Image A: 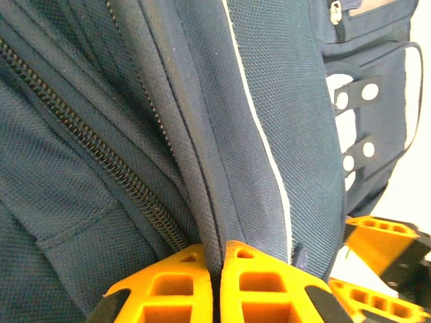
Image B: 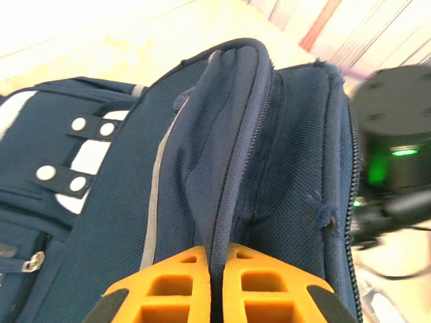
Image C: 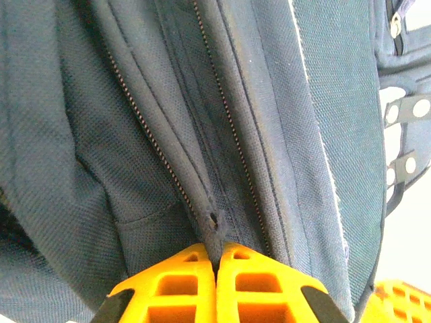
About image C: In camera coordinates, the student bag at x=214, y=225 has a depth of 79 millimetres.
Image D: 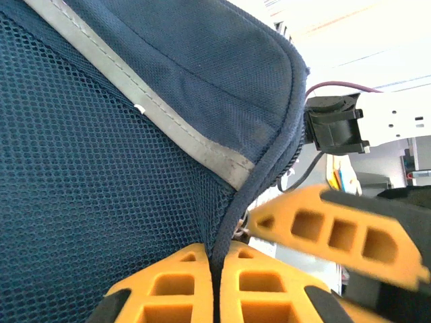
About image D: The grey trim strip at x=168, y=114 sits 108 millimetres from the camera.
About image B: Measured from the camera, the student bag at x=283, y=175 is 99 millimetres away.
